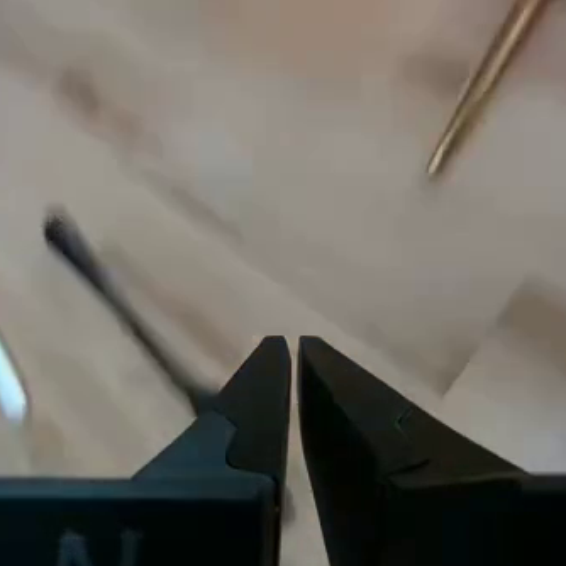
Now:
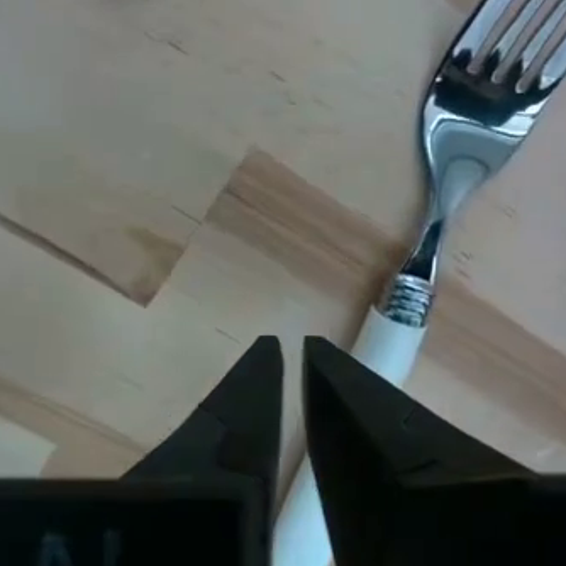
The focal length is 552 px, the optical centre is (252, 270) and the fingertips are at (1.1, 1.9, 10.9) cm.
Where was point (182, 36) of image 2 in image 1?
[475, 205]
